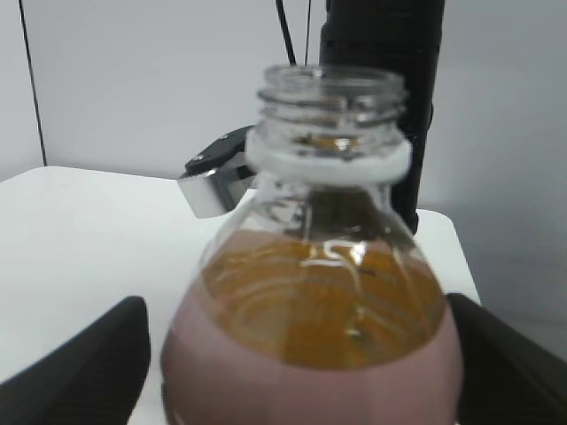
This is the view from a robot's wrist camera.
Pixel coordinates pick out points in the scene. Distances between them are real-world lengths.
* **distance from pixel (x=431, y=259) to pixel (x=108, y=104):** 0.475 m.
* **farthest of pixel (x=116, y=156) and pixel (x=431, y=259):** Pixel (x=116, y=156).
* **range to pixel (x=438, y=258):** 0.446 m.
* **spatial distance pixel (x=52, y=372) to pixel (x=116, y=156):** 0.612 m.
